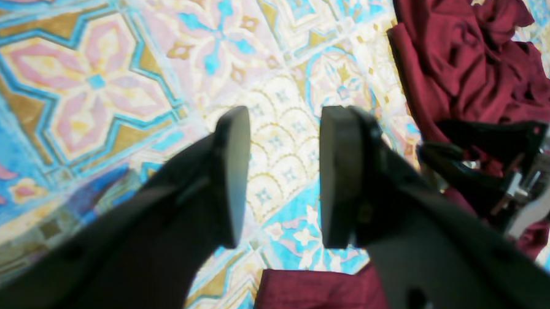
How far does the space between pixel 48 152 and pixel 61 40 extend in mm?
63

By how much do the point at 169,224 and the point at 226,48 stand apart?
0.190 meters

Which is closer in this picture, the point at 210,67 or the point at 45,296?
the point at 45,296

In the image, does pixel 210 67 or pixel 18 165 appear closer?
pixel 18 165

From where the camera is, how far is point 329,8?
0.305 meters

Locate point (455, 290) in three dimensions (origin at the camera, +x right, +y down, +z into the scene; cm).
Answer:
(3.3, 2.5, 6.0)

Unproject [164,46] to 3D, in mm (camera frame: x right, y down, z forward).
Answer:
(-71, -70, 219)

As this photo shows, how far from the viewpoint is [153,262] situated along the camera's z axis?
7.3cm

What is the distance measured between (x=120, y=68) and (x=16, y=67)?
0.049m

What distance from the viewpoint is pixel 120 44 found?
8.08 inches

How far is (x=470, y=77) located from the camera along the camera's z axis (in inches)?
15.51

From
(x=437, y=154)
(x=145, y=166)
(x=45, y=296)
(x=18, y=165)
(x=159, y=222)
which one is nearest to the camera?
(x=45, y=296)

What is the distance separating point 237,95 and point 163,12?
7.2cm

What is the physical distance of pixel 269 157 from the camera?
251 millimetres

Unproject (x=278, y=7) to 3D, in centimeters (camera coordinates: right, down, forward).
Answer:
(0.3, -12.2, 27.2)

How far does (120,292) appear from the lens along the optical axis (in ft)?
0.207

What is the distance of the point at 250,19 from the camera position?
257 mm

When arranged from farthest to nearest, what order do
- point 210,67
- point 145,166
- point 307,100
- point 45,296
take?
1. point 307,100
2. point 210,67
3. point 145,166
4. point 45,296

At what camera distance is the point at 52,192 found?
0.586 feet

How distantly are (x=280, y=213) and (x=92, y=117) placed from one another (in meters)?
0.137

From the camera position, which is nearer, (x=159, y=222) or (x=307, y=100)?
(x=159, y=222)

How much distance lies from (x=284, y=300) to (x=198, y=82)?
0.534 feet

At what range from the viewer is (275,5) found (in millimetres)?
271
